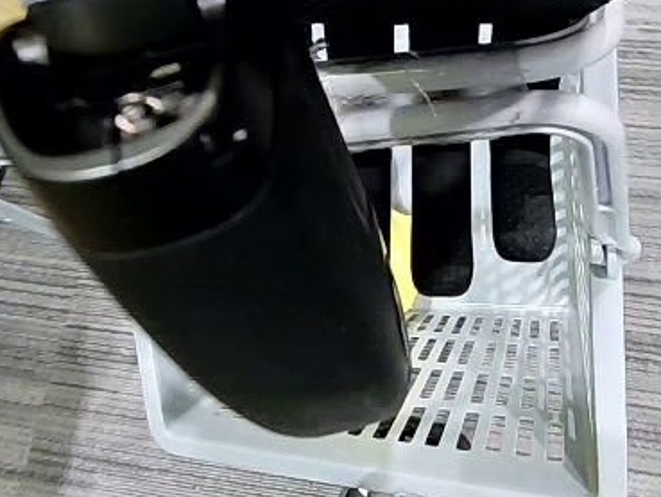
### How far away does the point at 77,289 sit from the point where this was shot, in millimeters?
740 mm

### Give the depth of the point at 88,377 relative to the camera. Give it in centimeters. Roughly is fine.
72 cm

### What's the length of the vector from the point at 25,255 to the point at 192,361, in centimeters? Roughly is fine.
78 cm

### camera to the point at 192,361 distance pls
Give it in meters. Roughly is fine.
0.07 m

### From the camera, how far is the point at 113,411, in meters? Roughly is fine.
0.70 m

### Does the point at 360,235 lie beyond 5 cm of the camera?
Yep

